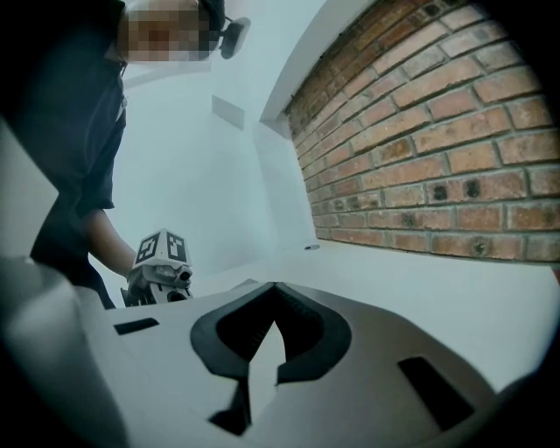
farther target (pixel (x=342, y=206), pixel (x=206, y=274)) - Pixel (x=206, y=274)
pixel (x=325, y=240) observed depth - 0.59 metres
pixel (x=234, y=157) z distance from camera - 0.67 metres
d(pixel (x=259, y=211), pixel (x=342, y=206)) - 0.42 metres
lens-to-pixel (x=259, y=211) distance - 0.71 metres
